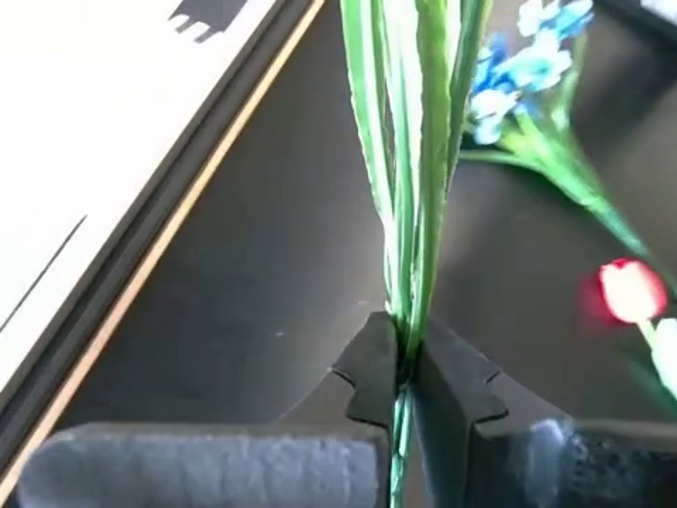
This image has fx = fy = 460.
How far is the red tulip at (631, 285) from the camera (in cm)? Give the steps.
True size ≈ 4.8 cm
Edge pixels: (622, 259), (643, 321)
Size in pixels = √((643 - 622)² + (321 - 259)²) = 65 px
Distance = focal length · true size / size in pixels = 460 · 4.8 / 65 = 34.0 cm
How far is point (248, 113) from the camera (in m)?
0.331
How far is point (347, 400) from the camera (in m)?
0.064
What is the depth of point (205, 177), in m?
0.309
